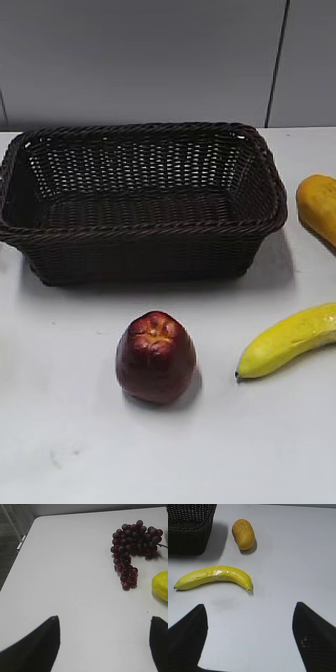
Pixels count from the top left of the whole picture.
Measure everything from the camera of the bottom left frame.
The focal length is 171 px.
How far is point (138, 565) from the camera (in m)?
0.470
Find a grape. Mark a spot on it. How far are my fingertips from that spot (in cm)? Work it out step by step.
Where the fingertips would meet: pixel (104, 629), depth ~ 12.0 cm
Grape: pixel (133, 547), depth ~ 47.2 cm
Forward = object depth - fingertip depth = 47.2 - 12.0 = 35.2 cm
Right of the fingertips ~ 8.7 cm
Down from the fingertips ~ -13.0 cm
Distance = sqrt(forward**2 + right**2 + down**2) = sqrt(35.2**2 + 8.7**2 + (-13.0)**2) = 38.5 cm
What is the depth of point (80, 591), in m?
0.419
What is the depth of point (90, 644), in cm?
33.6
